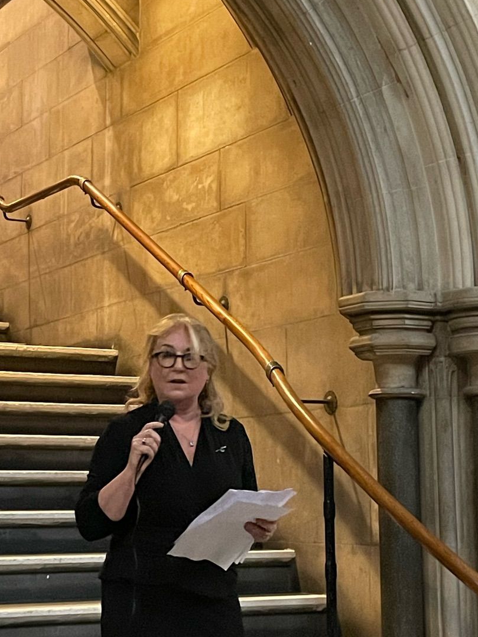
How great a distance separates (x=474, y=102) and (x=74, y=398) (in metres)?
2.20

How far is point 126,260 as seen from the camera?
5.75m

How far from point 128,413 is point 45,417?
256cm

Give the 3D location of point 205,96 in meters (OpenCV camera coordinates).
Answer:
(-0.14, -0.91, 5.24)

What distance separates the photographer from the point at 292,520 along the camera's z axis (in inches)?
182

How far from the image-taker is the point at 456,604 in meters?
3.87

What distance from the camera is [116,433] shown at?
2403 millimetres

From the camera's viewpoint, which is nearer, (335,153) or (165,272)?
(335,153)

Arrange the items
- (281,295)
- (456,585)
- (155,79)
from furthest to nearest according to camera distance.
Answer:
(155,79)
(281,295)
(456,585)

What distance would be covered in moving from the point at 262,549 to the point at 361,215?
4.26 ft

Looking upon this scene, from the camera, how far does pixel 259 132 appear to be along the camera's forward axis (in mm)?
4869

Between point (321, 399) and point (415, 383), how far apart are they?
0.57m

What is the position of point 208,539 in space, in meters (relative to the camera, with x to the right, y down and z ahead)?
(-0.05, 0.38, 2.22)

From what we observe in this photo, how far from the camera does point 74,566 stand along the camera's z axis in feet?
13.2

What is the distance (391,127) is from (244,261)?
3.43 ft

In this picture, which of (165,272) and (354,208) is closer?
(354,208)

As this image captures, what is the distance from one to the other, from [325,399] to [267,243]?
70 centimetres

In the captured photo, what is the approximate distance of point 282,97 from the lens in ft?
15.2

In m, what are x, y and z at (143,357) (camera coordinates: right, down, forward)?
(-0.19, 0.08, 2.51)

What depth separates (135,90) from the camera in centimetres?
577

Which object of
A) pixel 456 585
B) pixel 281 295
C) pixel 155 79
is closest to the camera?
pixel 456 585

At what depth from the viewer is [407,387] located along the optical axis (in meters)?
3.94

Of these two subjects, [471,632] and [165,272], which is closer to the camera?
[471,632]
